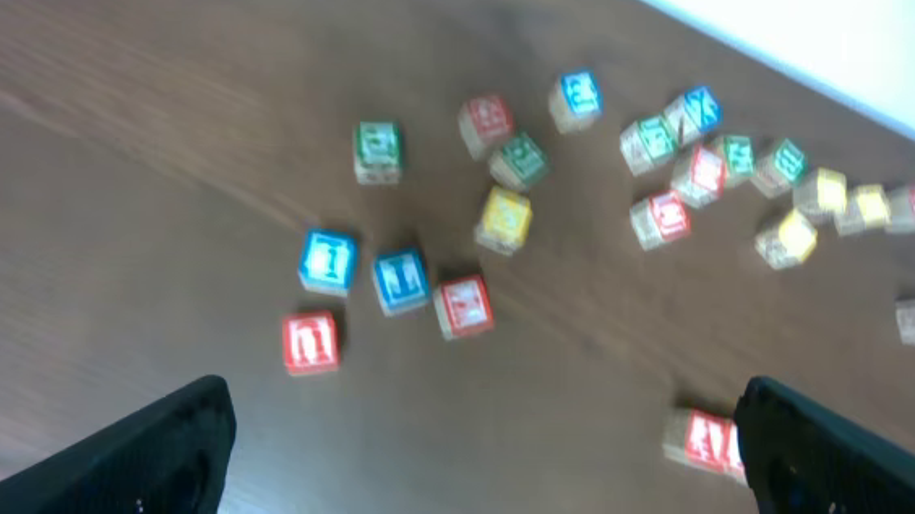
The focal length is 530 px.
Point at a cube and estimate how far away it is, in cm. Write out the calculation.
Location: (331, 247)
Endpoints: (322, 292), (334, 233)
Apparent span = √((334 − 322)² + (292 − 233)²) = 60 px
Physical span ≈ 3.9 cm
Depth = focal length × physical span ÷ apparent span = 530 × 3.9 ÷ 60 = 34.5 cm
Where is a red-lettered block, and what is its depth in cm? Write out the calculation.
Location: (461, 297)
Endpoints: (456, 281), (469, 335)
Apparent span = √((469 − 456)² + (335 − 281)²) = 56 px
Physical span ≈ 3.6 cm
Depth = focal length × physical span ÷ apparent span = 530 × 3.6 ÷ 56 = 34.1 cm
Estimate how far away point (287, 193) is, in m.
0.38
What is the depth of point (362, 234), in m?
0.38
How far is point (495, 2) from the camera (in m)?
0.47
